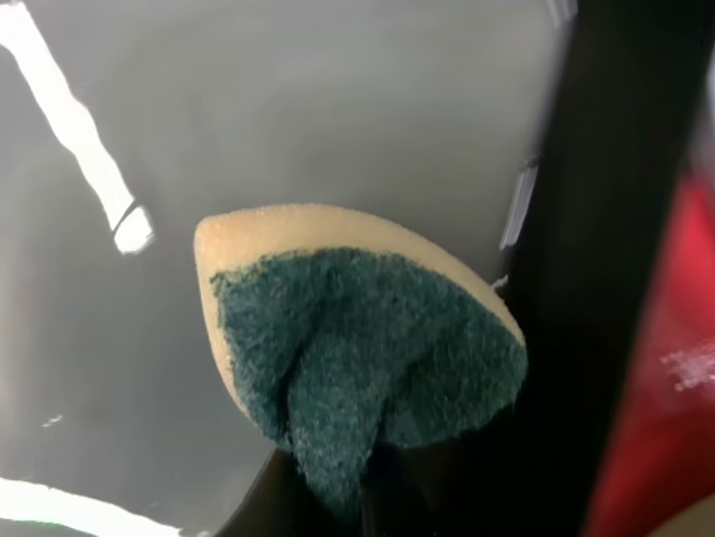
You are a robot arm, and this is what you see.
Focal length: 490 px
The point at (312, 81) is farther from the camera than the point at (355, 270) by 3 cm.
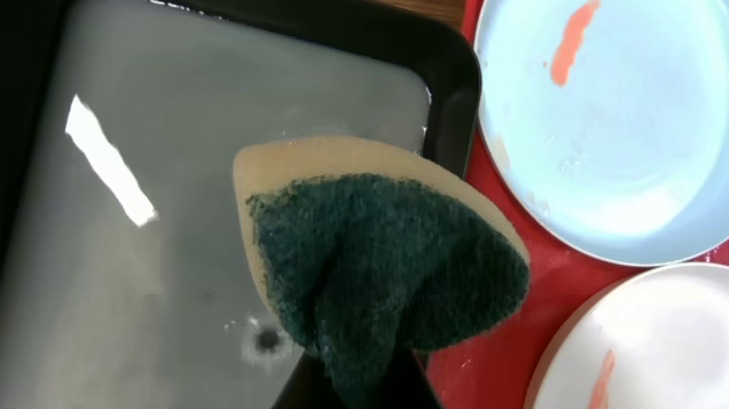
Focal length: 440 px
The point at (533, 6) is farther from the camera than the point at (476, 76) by 4 cm.
